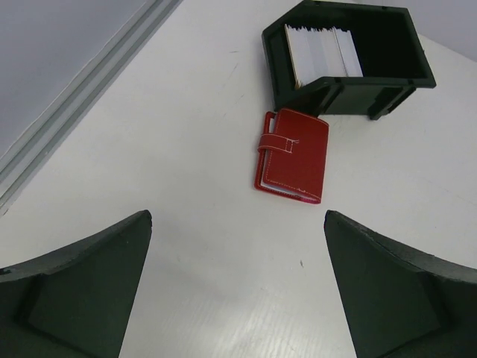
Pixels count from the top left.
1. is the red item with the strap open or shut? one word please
shut
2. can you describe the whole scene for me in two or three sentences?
a pale, smooth surface has a dark open-topped box on it with some white cards or papers standing inside. a red notebook-like item with a strap lies next to the box. two dark gripper jaws reach in from the bottom corners.
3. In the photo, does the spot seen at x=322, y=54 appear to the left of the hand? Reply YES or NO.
NO.
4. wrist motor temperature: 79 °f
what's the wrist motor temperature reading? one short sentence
the wrist motor temperature is 79 °f.
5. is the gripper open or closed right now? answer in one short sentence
the gripper is open.
